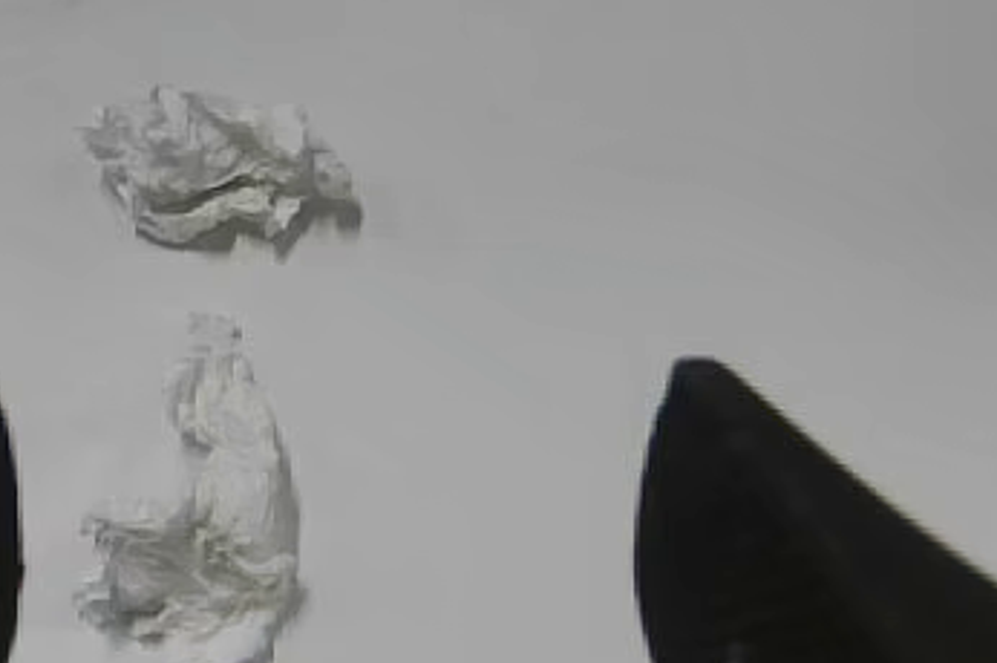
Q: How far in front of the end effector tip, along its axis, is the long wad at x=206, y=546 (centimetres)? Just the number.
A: 14.3
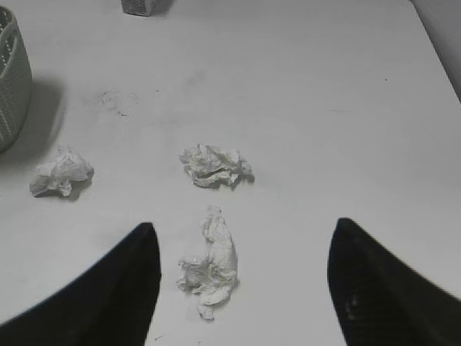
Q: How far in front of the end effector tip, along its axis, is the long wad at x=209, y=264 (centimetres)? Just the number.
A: 14.5
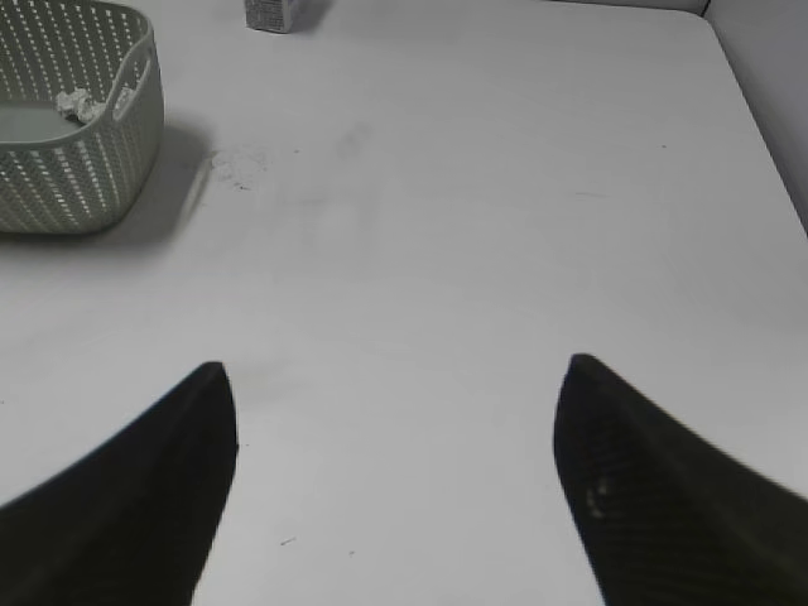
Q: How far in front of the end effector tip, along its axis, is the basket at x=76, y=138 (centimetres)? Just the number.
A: 23.4
